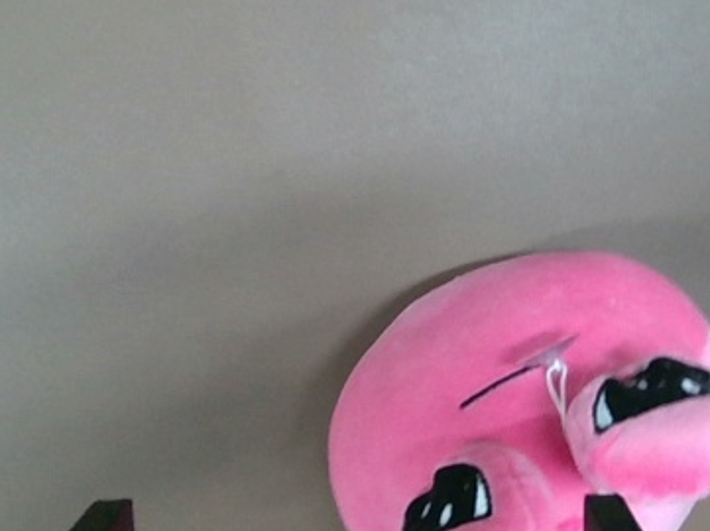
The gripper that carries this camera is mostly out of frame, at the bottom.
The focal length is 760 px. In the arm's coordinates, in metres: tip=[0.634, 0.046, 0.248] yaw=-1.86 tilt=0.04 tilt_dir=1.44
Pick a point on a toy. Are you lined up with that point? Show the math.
Toy: at (549, 378)
Where the gripper would land: (399, 310)
Error right in the image ≈ 0.057 m
Error up in the image ≈ -0.007 m
Image right, in the arm's axes = (cos(yaw), sin(yaw)) = (cos(-1.86), sin(-1.86)) = (-0.285, -0.958)
Image up, in the arm's axes = (-sin(yaw), cos(yaw)) = (0.958, -0.285)
Move = error right × image right + error up × image up = 0.057 × (-0.285, -0.958) + (-0.007) × (0.958, -0.285) = (-0.023, -0.053) m
Goal = tip + move = (0.634, 0.046) + (-0.023, -0.053) = (0.611, -0.007) m
Length of the move = √((-0.023)² + (-0.053)²) = 0.058 m
Lined up (within 0.02 m)? 0.058 ≥ 0.02, so no
